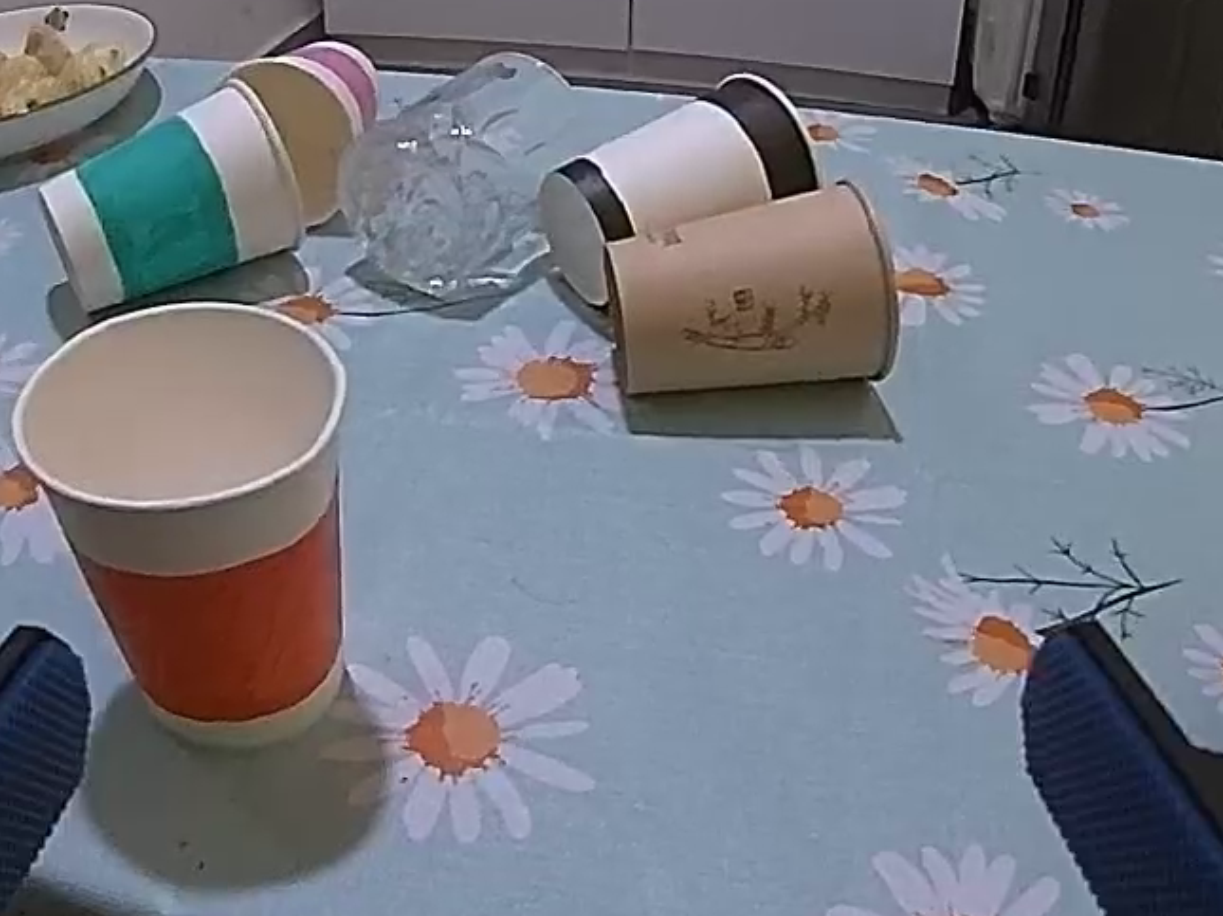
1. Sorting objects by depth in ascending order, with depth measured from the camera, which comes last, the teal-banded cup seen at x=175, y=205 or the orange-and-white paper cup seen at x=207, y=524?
the teal-banded cup
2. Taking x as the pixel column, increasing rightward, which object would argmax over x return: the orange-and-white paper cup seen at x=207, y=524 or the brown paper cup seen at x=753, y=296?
the brown paper cup
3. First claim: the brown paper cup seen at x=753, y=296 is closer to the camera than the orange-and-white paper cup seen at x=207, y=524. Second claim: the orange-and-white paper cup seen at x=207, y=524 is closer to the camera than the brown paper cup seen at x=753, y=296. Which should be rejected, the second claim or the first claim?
the first claim
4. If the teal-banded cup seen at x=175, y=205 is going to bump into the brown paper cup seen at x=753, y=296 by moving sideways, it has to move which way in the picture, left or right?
right
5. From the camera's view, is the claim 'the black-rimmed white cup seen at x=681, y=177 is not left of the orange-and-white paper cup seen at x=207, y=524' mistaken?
no
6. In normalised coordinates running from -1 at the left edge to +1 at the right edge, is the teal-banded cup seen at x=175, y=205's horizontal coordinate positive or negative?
negative
